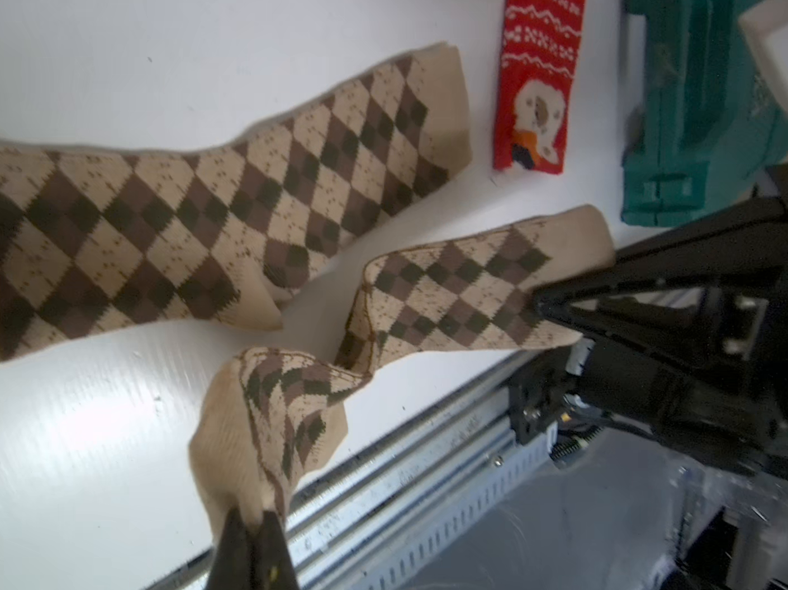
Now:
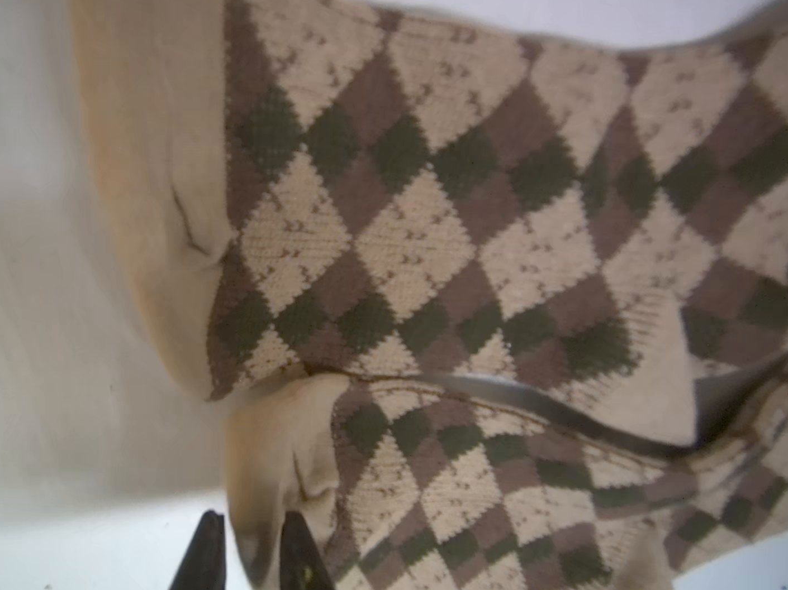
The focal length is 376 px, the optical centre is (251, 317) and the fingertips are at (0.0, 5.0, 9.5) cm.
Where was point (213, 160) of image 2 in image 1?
out of view
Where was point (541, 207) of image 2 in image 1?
[164, 229]
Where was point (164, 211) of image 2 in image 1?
out of view
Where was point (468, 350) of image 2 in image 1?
[159, 306]
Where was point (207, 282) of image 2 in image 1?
out of view
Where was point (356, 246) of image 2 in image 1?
[75, 263]
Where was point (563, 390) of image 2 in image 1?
[215, 317]
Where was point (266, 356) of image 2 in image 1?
[36, 332]
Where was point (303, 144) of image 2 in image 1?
[24, 217]
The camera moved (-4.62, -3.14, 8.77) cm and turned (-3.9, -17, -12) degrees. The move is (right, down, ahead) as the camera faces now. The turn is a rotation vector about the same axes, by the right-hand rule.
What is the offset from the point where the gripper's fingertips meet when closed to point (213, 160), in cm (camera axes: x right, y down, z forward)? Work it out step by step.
Match in image 1: out of view, so can't triangulate
Depth by eye ≈ 7.5 cm
Right of the camera ≈ -0.8 cm
Down from the camera ≈ -3.0 cm
From the fingertips = (right, down, depth) − fingertips = (-0.8, -3.0, 7.5) − (0.0, 5.0, 9.5) = (-0.8, -8.0, -2.0) cm
Would closing now pinch that exact spot? no
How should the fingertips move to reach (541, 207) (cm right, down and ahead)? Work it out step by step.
Match in image 1: (164, 229)
Lens distortion: small
Corrected for the turn = (164, 229) rotated by (3.9, 17, 12) degrees = (299, 199)
Shift in x = 299 − 541 = -242 px
Pixels from centre = 299 − 251 = 48 px
Depth = (focal length × move right − pixels from centre × move ahead) / shift = (376 × (-4.62) − 48 × 8.77) / (-242) = (-1737.12 − 420.96) / (-242) = -2158.08 / (-242) = 8.9 cm
Right of the camera = (x − centre x) × depth / focal length = (541 − 251) × 8.9 / 376 = 6.9 cm
Down from the camera = (y − centre y) × depth / focal length = (207 − 317) × 8.9 / 376 = -2.6 cm
From the fingertips = (right, down, depth) − fingertips = (6.9, -2.6, 8.9) − (0.0, 5.0, 9.5) = (6.9, -7.6, -0.6) cm
Would closing now pinch that exact spot? no
